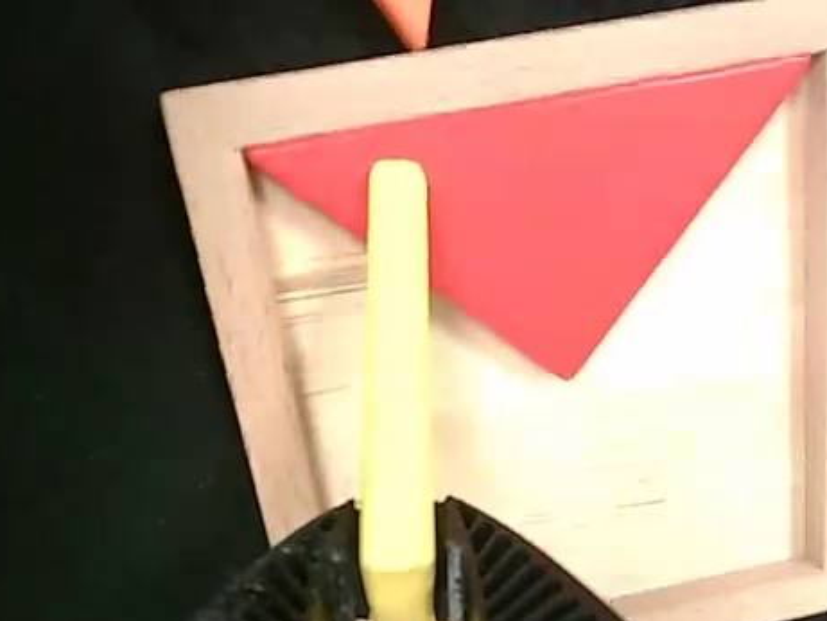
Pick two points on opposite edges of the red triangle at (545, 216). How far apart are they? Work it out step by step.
True size ≈ 4.9 cm
Opposite edges: (526, 101), (572, 373)
Apparent size = √((572 - 526)² + (373 - 101)²) = 276 px
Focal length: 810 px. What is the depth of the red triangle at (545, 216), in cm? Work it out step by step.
Distance = focal length × true size / apparent size = 810 × 4.9 / 276 = 14.4 cm
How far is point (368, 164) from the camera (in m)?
0.137
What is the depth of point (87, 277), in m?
0.140
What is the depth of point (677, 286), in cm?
15.9
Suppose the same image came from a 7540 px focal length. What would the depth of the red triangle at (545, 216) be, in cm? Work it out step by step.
Distance = focal length × true size / apparent size = 7540 × 4.9 / 276 = 133.9 cm
